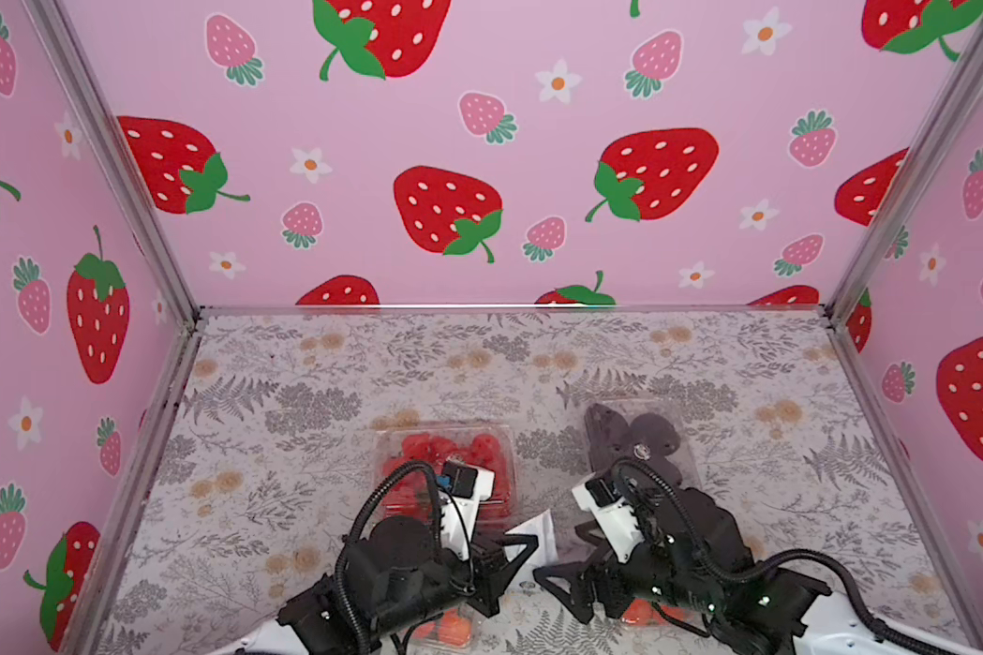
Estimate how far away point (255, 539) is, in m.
0.959
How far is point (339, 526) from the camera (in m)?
0.976
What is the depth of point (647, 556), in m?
0.705
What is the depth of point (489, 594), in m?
0.666
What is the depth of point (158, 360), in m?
1.215
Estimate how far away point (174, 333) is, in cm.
126.1
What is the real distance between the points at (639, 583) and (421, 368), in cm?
57.3
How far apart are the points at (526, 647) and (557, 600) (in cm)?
15.6
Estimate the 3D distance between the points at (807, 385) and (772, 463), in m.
0.188
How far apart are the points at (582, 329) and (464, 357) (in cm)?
22.0
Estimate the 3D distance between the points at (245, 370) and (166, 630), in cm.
43.6
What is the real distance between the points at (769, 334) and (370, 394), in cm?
70.7
